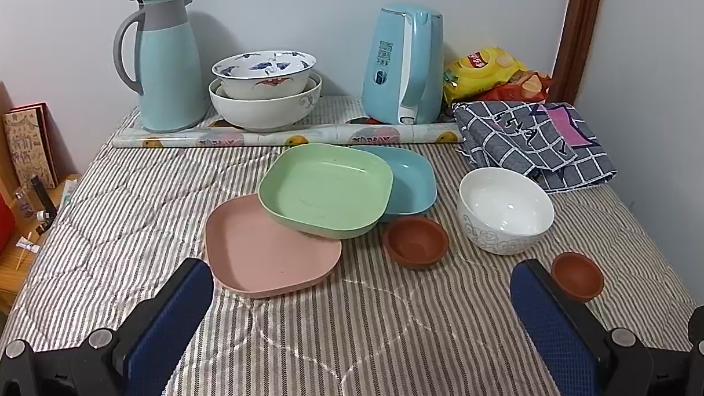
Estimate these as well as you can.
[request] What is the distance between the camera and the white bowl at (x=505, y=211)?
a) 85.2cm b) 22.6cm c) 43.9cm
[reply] c
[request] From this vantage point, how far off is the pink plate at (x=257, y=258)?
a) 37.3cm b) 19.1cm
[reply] a
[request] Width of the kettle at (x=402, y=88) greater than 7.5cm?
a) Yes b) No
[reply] a
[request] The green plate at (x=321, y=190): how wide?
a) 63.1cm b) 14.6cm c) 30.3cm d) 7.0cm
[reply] b
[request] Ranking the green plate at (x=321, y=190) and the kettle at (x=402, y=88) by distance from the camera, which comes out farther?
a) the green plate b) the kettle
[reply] b
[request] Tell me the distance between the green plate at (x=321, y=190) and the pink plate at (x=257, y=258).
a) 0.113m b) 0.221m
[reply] a
